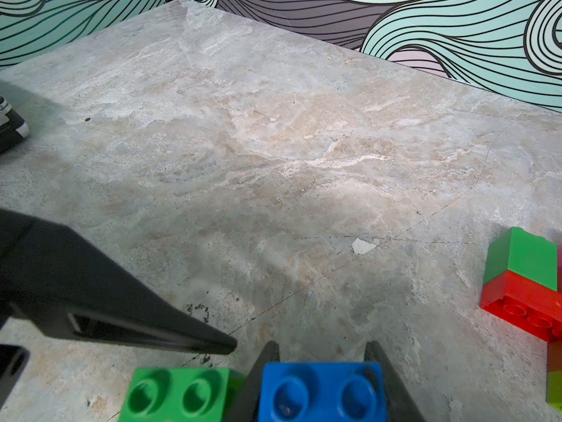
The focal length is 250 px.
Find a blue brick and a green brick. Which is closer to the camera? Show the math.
Blue brick: pixel (301, 408), depth ≈ 5.6 cm
Green brick: pixel (523, 253), depth ≈ 18.1 cm
Compare the depths: 5.6 < 18.1
Answer: blue brick
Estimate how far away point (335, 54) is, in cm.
38.6
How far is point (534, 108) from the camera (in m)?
0.342
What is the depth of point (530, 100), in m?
0.362
